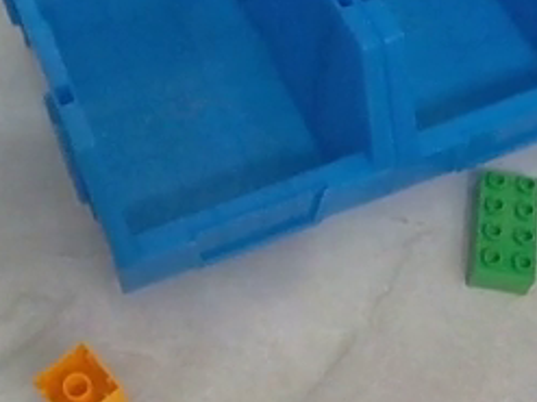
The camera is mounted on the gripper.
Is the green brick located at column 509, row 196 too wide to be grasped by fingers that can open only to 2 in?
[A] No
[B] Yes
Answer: A
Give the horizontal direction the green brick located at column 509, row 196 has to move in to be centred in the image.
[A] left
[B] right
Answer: A
